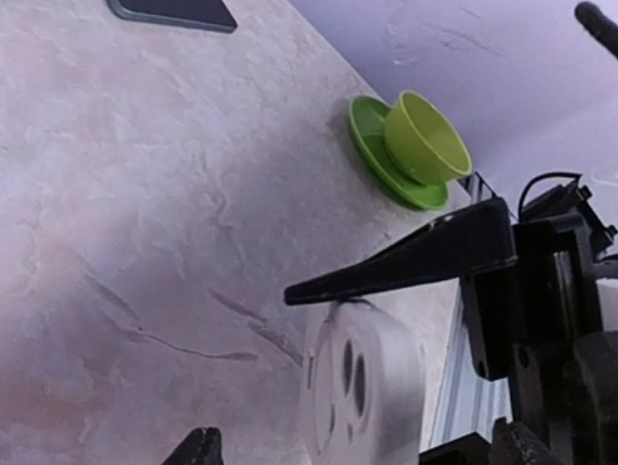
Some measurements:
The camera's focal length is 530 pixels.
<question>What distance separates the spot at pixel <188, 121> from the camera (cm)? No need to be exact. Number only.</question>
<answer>36</answer>
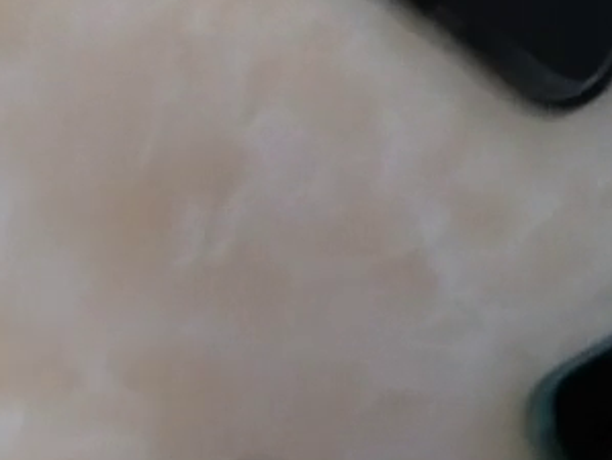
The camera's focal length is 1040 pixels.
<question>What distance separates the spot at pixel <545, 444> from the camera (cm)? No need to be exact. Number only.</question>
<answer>22</answer>
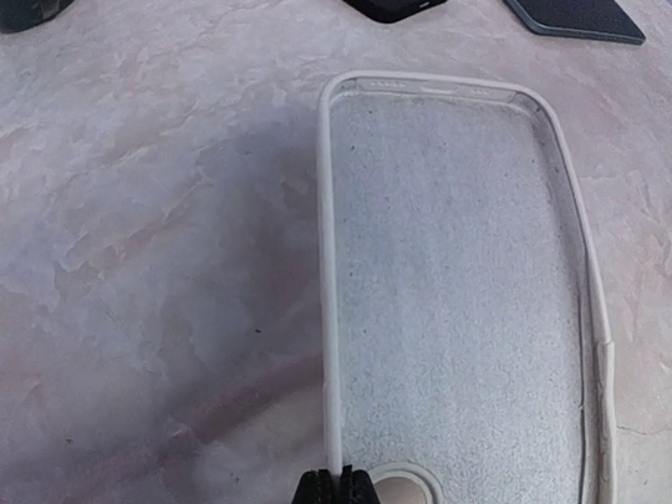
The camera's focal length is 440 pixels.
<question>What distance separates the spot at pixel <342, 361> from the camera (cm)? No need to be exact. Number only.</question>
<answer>10</answer>
